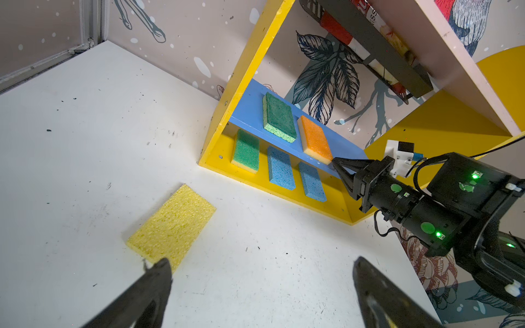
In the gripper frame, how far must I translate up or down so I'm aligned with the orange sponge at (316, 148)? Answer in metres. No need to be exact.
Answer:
In gripper coordinates, the vertical correction needed to align with the orange sponge at (316, 148) is 0.07 metres down.
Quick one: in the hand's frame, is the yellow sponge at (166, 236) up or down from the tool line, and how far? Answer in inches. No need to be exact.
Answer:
The TCP, moving up or down in the tool frame to center on the yellow sponge at (166, 236), needs to go 5 inches down.
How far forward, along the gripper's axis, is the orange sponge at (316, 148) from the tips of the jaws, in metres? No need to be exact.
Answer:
About 0.30 metres along the axis.
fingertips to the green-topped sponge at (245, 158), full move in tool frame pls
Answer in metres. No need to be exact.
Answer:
The fingertips will meet the green-topped sponge at (245, 158) after a gripper-frame move of 0.03 metres left, 0.11 metres down and 0.35 metres forward.
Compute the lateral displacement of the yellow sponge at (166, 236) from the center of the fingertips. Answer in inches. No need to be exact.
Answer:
Roughly 5 inches left for the yellow sponge at (166, 236).
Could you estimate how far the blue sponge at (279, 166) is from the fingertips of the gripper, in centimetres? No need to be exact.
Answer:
About 43 centimetres from the blue sponge at (279, 166).
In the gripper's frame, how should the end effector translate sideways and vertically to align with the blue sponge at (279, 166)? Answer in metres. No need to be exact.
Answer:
Aligning the claw with the blue sponge at (279, 166) in the gripper's own frame takes 0.06 metres right and 0.16 metres down.
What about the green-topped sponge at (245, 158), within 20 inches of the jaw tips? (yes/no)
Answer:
Yes.
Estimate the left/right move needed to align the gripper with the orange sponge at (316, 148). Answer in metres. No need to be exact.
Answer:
0.12 metres right or so.
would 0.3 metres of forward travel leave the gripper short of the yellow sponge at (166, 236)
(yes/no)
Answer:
No.
